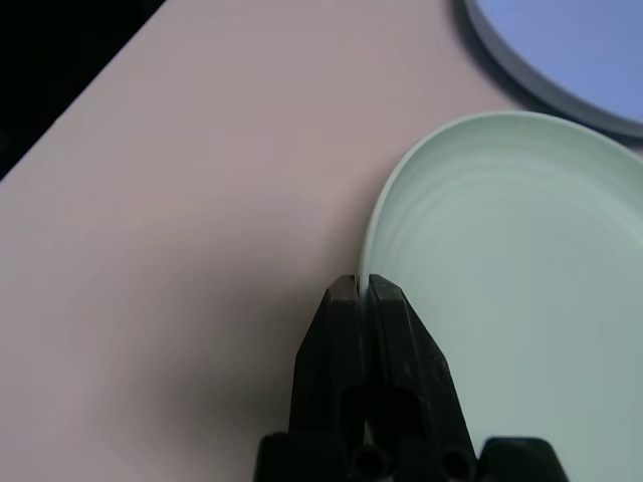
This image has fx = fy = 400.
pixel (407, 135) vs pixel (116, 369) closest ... pixel (116, 369)
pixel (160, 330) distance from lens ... 15.1 cm
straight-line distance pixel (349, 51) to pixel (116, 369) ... 19.6 cm
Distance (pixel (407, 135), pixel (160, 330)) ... 14.9 cm
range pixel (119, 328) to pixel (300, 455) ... 11.5 cm
